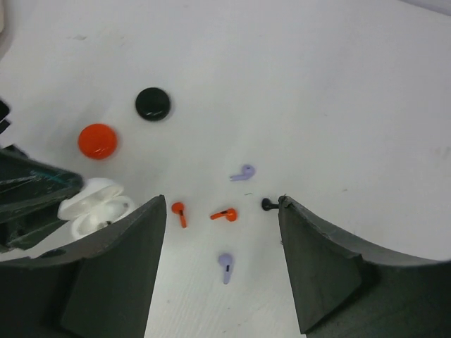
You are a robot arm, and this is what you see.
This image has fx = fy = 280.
### To reach the lilac earbud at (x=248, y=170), what x, y, z offset in cm should be added to the fingertip position? Axes are the camera's: x right, y down, z forward.
(3.1, -1.6, 20.2)

